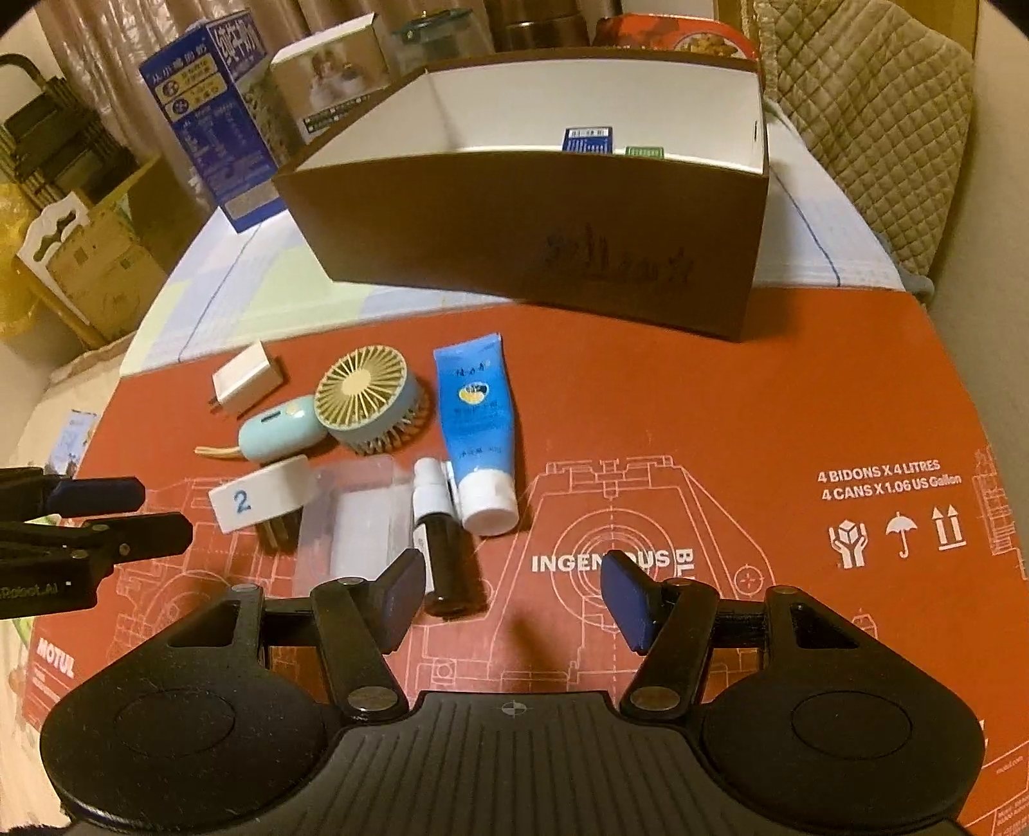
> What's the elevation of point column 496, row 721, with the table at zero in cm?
16.6 cm
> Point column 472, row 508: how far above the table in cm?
2.6 cm
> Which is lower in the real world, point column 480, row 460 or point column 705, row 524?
Point column 705, row 524
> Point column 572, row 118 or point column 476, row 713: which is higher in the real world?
Point column 476, row 713
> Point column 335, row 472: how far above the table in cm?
1.6 cm
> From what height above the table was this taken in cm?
22.8 cm
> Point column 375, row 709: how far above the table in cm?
16.8 cm
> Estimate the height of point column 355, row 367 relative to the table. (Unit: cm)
3.0 cm
